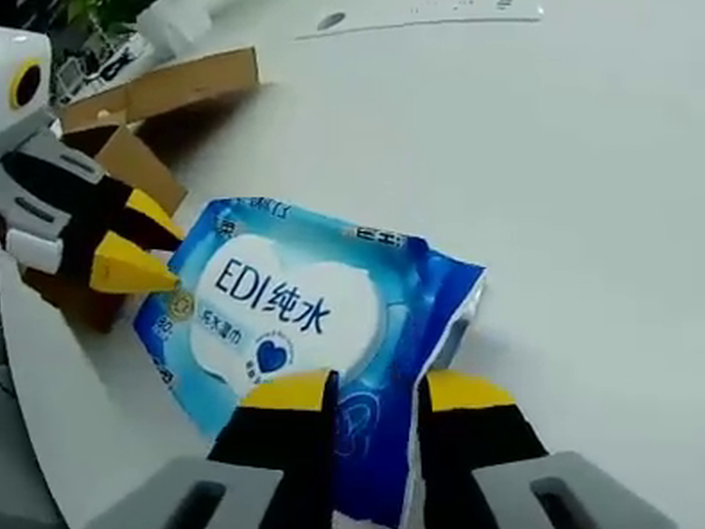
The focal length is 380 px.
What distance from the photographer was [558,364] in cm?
13.8

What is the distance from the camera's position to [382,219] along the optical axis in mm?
212

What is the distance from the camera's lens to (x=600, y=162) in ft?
0.548

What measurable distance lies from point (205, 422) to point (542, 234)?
0.182 m

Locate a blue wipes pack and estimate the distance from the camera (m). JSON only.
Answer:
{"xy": [286, 311], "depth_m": 0.159}

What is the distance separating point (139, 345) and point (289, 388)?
8.14 inches

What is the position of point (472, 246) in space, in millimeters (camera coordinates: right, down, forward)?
(59, -8, 181)

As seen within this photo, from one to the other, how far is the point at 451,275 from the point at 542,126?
0.447 feet

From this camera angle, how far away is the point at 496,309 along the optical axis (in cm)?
16.1

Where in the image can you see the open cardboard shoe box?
(160, 86)

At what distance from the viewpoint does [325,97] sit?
0.984 ft

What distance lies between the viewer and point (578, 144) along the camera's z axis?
17.8 centimetres

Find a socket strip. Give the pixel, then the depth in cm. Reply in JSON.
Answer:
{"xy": [420, 11], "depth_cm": 31.7}

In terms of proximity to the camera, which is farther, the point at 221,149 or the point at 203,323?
the point at 221,149

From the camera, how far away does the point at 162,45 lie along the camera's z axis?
0.622 metres

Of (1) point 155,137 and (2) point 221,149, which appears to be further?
(1) point 155,137

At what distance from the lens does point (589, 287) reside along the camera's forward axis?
0.475 feet

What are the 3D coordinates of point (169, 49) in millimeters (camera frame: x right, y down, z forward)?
(-394, -428, 626)

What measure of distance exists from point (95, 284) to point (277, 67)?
12.59 inches

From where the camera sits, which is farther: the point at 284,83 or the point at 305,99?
the point at 284,83
